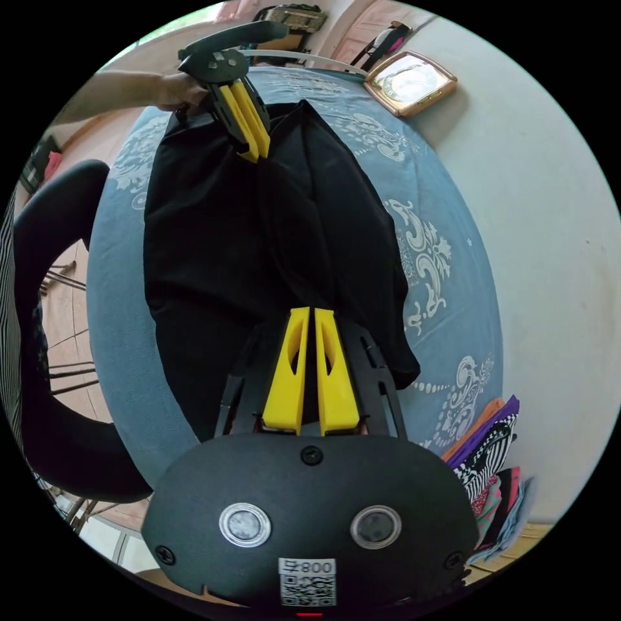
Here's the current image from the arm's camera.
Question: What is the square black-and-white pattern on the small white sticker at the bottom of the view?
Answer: It is a QR code.

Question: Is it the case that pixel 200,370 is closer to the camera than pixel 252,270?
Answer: Yes

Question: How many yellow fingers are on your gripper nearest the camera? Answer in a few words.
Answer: Two yellow fingers

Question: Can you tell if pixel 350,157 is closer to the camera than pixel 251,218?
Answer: No

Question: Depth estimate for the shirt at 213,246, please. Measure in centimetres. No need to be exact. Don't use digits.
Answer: Twenty-nine centimetres

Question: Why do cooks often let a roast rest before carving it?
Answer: Resting helps the meat hold on to its juices when it is cut.

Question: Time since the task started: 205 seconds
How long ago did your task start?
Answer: Your task started 205 seconds ago.

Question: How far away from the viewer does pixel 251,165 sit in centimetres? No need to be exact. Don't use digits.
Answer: Thirty centimetres

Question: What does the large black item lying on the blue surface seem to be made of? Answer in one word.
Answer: Fabric

